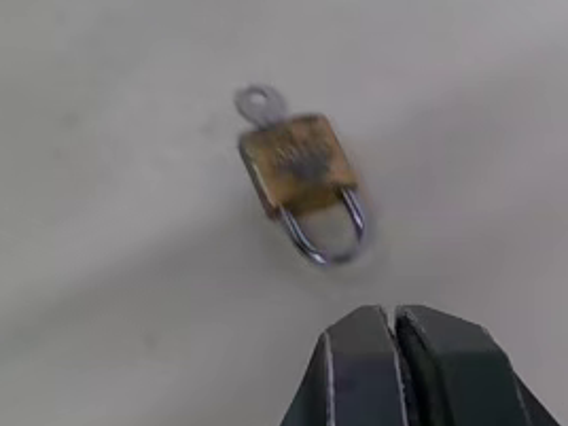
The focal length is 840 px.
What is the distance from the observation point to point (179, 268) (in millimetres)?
204

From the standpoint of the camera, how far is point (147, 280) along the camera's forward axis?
0.201 metres

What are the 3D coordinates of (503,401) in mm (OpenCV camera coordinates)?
(19, 16, 71)

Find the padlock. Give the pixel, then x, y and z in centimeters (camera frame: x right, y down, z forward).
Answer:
[302, 164], at (0.5, -1.2, 21.5)

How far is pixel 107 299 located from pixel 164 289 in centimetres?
1.4

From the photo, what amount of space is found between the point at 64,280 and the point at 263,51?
8.9 centimetres

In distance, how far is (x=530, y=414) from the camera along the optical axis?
0.072 m

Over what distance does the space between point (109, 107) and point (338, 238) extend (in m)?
0.071

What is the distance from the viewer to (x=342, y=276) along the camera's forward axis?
8.12 inches

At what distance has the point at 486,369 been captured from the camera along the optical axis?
0.074 metres

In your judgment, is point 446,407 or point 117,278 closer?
point 446,407

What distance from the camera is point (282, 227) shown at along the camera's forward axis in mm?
212

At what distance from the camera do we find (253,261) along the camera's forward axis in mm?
206

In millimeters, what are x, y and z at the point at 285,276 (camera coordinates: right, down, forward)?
(0, 16, 205)

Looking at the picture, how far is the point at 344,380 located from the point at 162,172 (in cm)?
15.1

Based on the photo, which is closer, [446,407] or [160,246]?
[446,407]

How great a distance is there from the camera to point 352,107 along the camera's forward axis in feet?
0.773

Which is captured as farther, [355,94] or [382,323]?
[355,94]
